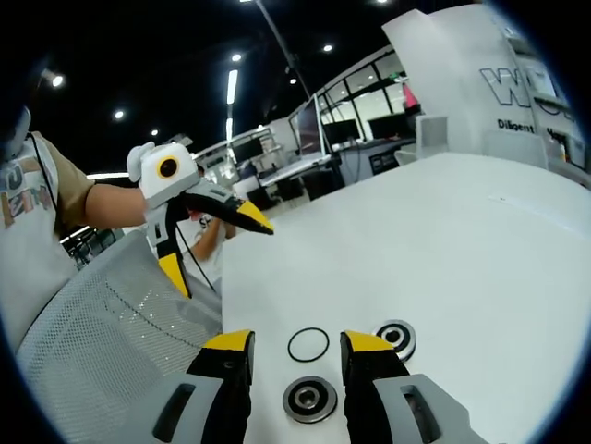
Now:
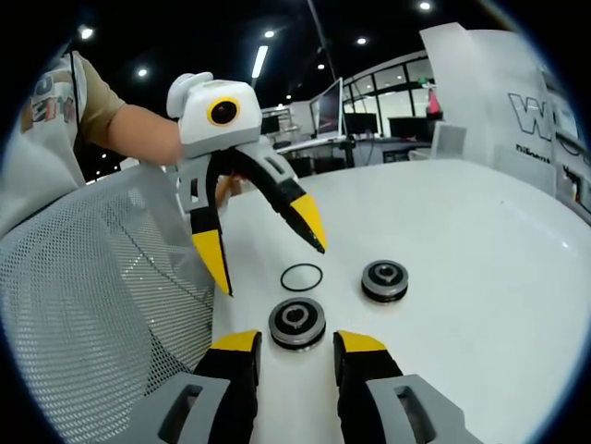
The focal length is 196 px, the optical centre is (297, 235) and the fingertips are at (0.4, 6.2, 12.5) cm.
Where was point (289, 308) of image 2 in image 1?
[301, 390]
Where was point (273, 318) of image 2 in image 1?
[287, 397]
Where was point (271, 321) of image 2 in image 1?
[285, 399]
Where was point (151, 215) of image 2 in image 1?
[148, 283]
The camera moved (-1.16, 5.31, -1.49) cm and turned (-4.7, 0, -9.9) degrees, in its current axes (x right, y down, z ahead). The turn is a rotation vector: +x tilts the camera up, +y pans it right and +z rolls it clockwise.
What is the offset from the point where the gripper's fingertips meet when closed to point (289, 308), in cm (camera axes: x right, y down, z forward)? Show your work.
Same point in image 1: (301, 390)
Lens distortion: too large to triangulate
Depth ~ 14.1 cm
Right of the camera ~ -0.6 cm
Down from the camera ~ 5.5 cm
From the fingertips = (right, down, depth) - fingertips = (-0.6, 5.5, 14.1) - (0.4, 6.2, 12.5) = (-1.0, -0.7, 1.6) cm
Would the fingertips close on that exact spot? no
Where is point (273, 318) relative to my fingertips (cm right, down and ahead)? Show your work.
Same point in image 1: (287, 397)
Lens distortion: too large to triangulate
Depth ~ 13.7 cm
Right of the camera ~ -1.8 cm
Down from the camera ~ 6.3 cm
From the fingertips = (right, down, depth) - fingertips = (-1.8, 6.3, 13.7) - (0.4, 6.2, 12.5) = (-2.2, 0.1, 1.2) cm
Would the fingertips close on that exact spot? maybe
